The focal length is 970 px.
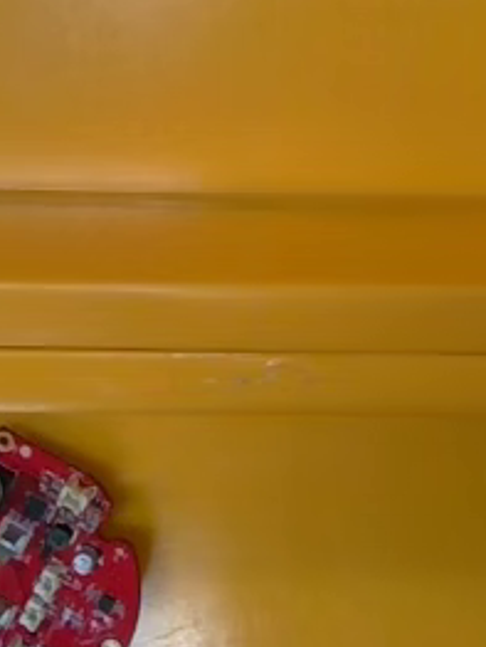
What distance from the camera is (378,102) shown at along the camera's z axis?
0.25 metres

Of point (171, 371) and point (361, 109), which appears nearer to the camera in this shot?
point (171, 371)

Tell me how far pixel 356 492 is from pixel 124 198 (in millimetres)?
111

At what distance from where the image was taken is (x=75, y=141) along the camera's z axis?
0.26 m

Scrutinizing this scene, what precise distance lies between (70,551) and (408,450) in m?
0.10

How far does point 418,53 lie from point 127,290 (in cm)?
10.4

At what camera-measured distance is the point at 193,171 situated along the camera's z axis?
26.2cm

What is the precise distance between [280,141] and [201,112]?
2.2cm

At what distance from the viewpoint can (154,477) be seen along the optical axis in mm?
293

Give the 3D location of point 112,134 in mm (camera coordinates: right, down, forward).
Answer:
(-35, -51, 259)

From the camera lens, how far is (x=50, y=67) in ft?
0.83

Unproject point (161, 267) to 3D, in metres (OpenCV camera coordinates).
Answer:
(-0.018, -0.013, 0.216)

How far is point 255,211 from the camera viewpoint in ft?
0.84

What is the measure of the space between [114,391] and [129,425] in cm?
7.4

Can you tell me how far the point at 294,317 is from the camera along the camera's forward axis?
0.21 m

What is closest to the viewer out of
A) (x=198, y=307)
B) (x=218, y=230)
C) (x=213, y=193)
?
(x=198, y=307)

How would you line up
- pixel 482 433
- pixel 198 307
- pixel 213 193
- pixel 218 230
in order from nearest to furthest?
1. pixel 198 307
2. pixel 218 230
3. pixel 213 193
4. pixel 482 433

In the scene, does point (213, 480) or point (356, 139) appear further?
point (213, 480)

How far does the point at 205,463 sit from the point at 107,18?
0.424 ft

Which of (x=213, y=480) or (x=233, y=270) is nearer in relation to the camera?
(x=233, y=270)

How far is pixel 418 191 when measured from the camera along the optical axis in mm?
261

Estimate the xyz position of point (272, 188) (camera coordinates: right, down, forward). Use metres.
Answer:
(0.008, -0.037, 0.262)

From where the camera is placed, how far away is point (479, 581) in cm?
30.2
